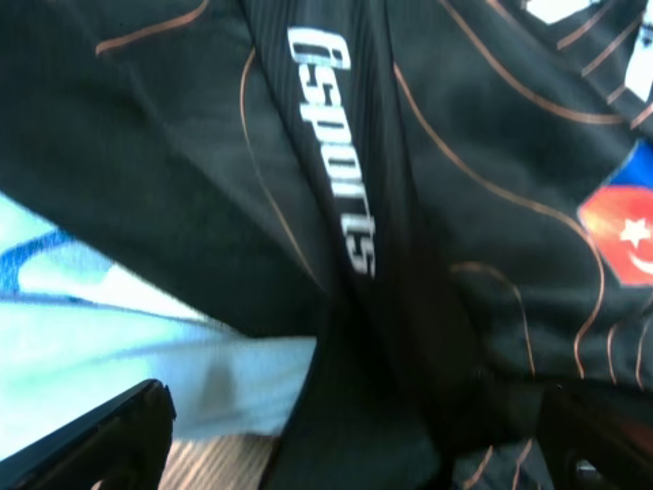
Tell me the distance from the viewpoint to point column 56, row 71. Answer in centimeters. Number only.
13.6

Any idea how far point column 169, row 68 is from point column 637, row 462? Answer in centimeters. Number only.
13.9

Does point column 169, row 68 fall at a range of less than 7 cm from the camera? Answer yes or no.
No

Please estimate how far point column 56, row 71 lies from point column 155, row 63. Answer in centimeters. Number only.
3.3

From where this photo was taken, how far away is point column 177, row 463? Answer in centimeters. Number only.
15.7

